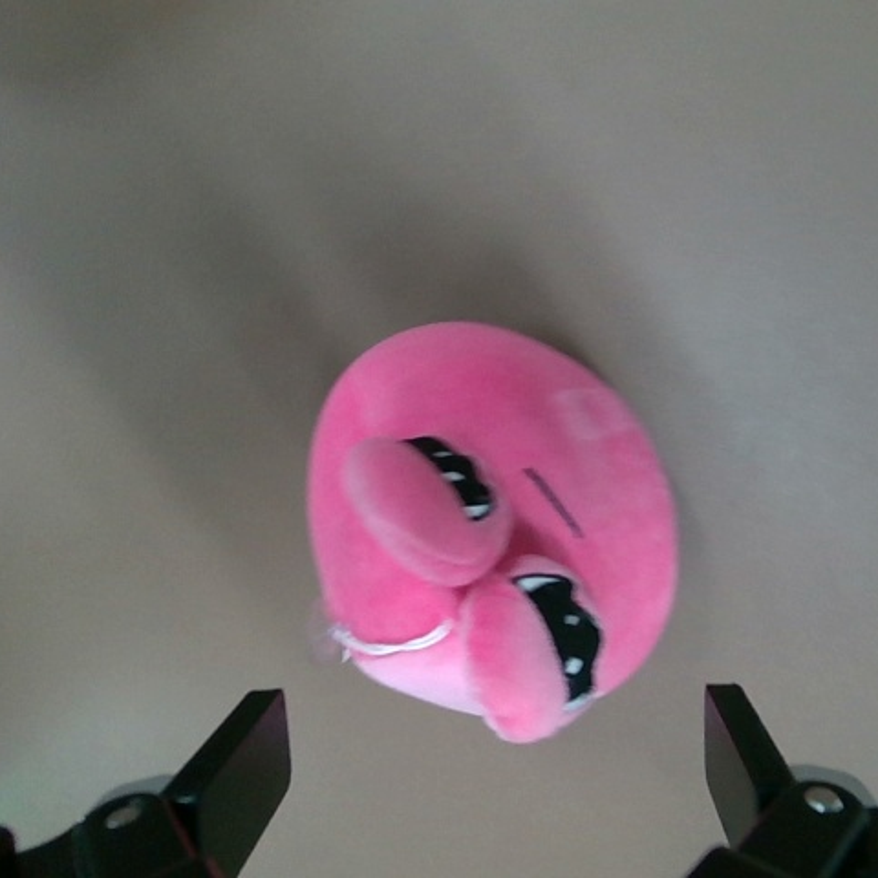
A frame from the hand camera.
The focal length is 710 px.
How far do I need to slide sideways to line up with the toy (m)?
left 0.006
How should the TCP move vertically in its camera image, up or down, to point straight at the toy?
up
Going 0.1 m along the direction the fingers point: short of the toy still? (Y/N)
N
